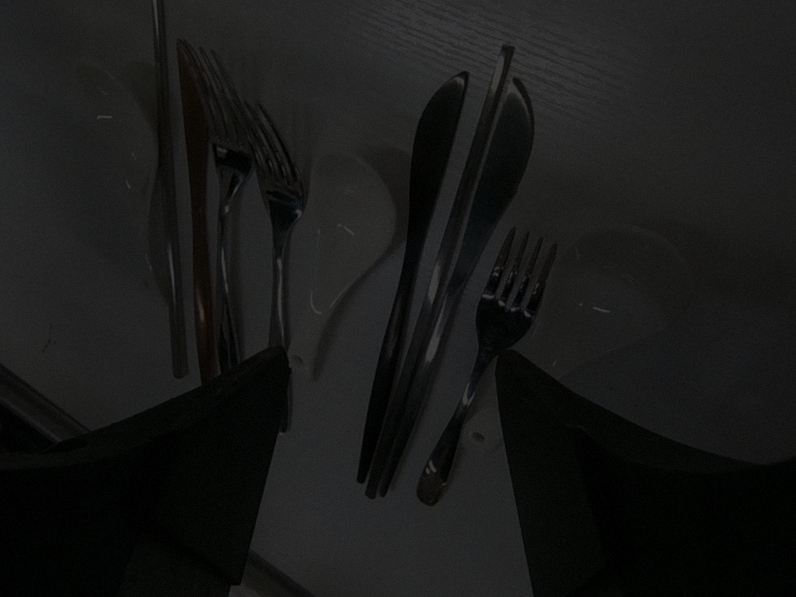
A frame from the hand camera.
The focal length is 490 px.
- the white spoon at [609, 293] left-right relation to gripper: Right
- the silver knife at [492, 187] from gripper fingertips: 3.1 inches
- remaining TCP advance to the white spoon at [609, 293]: 1.4 inches
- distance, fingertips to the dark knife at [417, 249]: 2.8 inches
